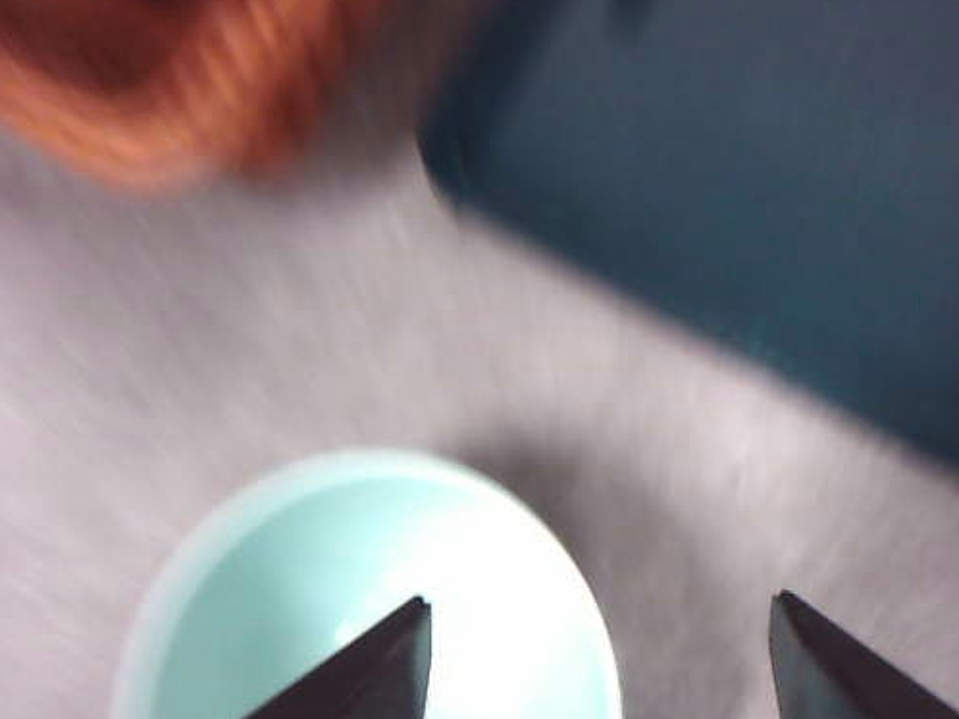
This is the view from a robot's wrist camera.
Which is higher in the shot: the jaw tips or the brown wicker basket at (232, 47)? The brown wicker basket at (232, 47)
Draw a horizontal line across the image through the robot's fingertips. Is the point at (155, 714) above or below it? Below
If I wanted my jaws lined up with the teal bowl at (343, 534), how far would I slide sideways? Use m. Left 0.069 m
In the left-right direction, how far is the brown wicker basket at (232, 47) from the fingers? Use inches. Left 3.8 in
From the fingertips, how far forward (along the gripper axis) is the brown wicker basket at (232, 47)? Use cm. ~14.5 cm
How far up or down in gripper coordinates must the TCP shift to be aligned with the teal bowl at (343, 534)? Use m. Down 0.042 m
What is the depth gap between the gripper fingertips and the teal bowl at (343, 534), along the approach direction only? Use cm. ~10.2 cm
